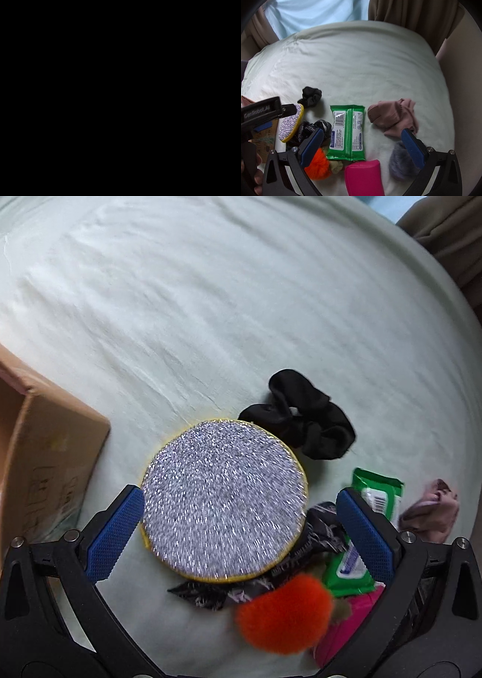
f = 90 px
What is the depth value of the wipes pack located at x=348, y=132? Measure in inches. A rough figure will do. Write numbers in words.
Seven inches.

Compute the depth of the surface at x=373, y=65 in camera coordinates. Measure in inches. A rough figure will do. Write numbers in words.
Ten inches.

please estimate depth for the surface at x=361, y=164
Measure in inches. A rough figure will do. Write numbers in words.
Five inches.

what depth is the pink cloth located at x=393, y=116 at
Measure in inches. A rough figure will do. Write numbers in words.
Six inches.

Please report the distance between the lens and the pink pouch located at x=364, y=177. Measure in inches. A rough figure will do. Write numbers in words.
Five inches.

